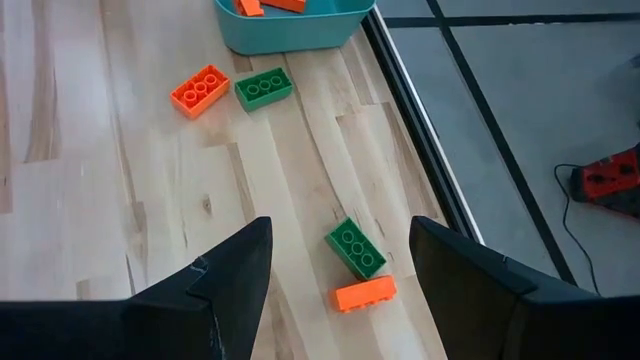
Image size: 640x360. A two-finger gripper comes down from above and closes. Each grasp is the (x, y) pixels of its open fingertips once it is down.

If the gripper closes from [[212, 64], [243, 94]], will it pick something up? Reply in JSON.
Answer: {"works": false, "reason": "slips"}

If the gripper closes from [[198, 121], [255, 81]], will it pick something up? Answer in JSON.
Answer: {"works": false, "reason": "finger_hits_object"}

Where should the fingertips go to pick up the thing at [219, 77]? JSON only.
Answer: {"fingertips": [[171, 117], [230, 76]]}

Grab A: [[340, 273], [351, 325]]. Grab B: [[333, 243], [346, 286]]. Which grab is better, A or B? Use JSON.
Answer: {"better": "A", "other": "finger_hits_object"}

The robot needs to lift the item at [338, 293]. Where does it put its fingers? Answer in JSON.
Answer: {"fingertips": [[353, 273], [364, 316]]}

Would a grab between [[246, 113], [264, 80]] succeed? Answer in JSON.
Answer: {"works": false, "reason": "finger_hits_object"}

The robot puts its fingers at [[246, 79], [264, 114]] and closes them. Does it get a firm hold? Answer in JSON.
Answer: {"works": true}

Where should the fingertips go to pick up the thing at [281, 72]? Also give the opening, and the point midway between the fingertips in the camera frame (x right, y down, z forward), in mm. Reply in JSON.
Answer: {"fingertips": [[229, 104], [298, 95]], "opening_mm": 88, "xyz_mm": [-67, -97, 407]}

